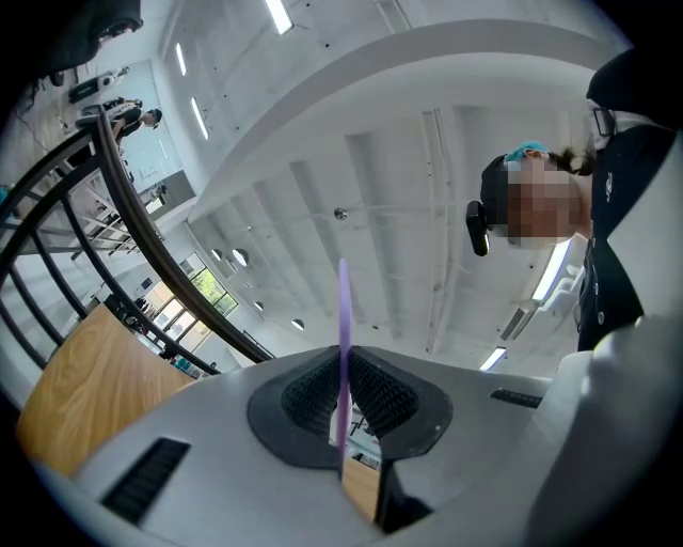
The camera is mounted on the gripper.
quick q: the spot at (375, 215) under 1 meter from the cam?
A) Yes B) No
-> B
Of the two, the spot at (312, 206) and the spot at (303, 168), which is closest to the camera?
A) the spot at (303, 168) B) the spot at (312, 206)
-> A
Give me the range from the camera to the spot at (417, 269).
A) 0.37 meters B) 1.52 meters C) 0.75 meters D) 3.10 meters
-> D
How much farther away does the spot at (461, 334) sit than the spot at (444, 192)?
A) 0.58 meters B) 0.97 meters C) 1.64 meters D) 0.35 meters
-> C
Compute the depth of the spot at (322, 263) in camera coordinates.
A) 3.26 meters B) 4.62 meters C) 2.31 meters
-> B
